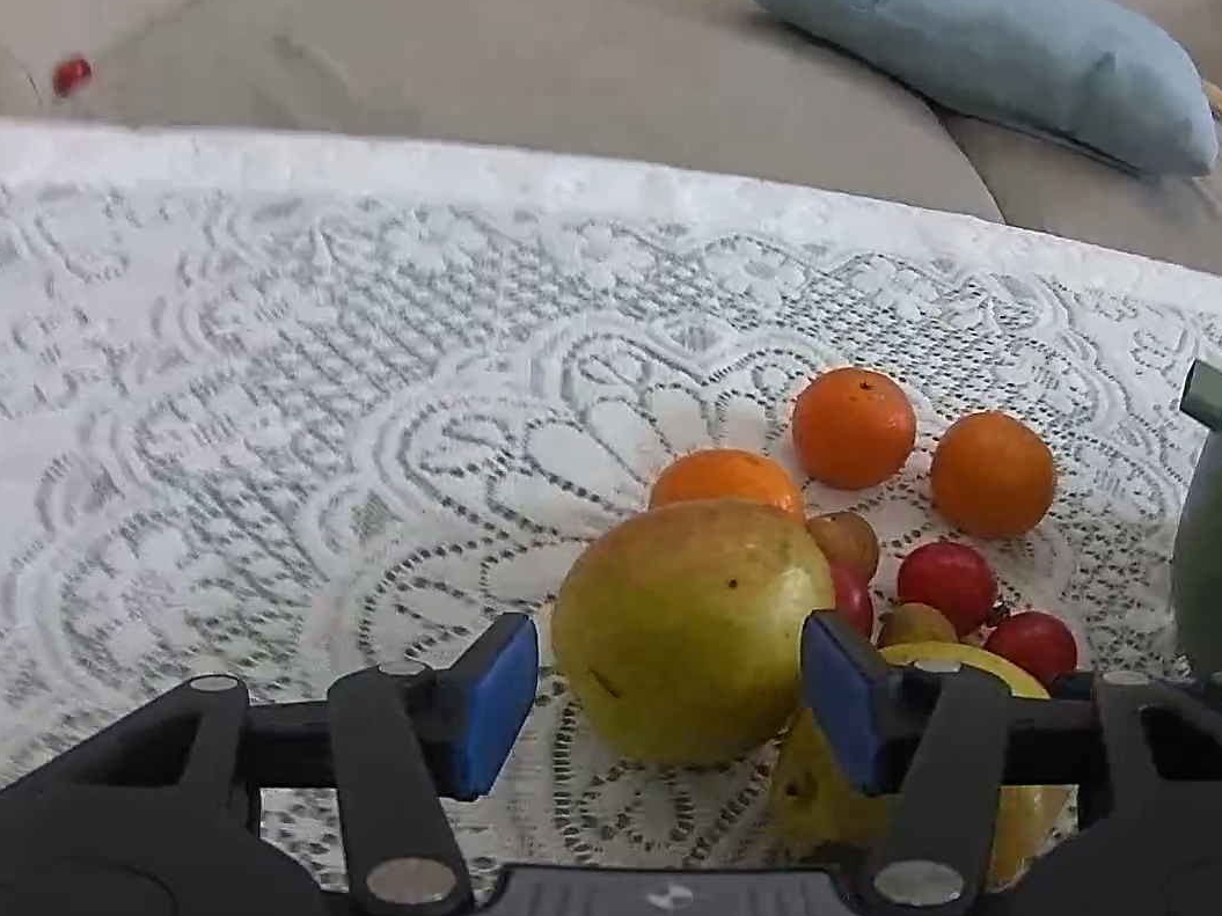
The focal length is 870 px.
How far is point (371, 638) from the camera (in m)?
0.22
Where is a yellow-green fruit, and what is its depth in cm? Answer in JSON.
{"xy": [679, 615], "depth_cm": 18.0}
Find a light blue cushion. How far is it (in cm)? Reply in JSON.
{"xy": [1001, 41], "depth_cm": 64.5}
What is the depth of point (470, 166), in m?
0.45
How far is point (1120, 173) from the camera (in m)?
0.67
